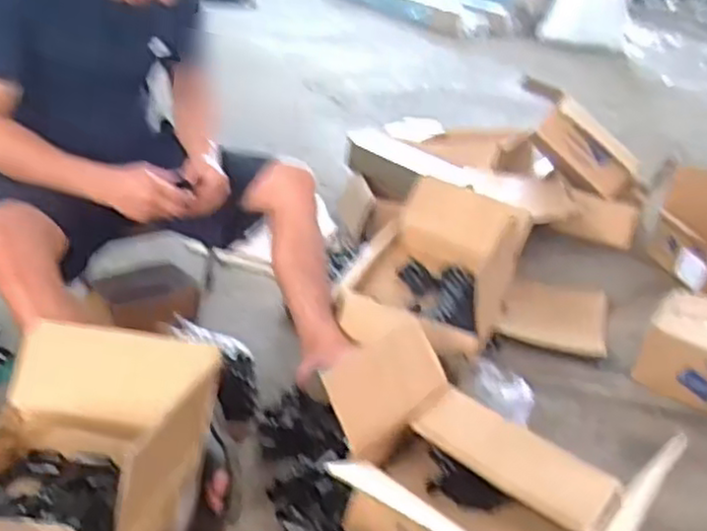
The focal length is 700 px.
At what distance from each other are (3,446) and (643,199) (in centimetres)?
211.5

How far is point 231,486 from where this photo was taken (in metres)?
1.001

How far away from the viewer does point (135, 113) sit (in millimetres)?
1618

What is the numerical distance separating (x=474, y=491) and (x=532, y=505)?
0.293 feet

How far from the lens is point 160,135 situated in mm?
1670

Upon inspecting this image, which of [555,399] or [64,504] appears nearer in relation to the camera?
[64,504]

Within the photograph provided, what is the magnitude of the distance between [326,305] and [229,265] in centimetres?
46.4

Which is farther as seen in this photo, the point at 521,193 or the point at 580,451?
the point at 521,193

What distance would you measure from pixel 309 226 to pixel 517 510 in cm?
69.9

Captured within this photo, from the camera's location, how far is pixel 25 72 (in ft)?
4.738

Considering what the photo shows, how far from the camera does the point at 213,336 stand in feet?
4.986

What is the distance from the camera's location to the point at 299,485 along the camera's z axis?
43.88 inches

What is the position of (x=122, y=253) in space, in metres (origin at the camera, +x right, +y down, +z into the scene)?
(-0.496, -0.025, 1.516)

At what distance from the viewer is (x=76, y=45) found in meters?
1.483

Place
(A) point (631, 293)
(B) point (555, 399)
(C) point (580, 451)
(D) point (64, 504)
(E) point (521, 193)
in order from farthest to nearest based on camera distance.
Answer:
(E) point (521, 193) > (A) point (631, 293) > (B) point (555, 399) > (C) point (580, 451) > (D) point (64, 504)

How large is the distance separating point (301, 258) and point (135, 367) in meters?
0.413

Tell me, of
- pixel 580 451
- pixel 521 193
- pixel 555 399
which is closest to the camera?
pixel 580 451

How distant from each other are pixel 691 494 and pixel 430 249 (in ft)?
2.450

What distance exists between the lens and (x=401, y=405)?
3.653ft

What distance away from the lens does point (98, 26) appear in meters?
1.487

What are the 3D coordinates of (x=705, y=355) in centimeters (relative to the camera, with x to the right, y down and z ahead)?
(76.1, 19.7, 152.0)

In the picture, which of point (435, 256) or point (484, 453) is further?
point (435, 256)

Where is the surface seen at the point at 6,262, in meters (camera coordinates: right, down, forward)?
(-0.558, -0.004, 1.131)
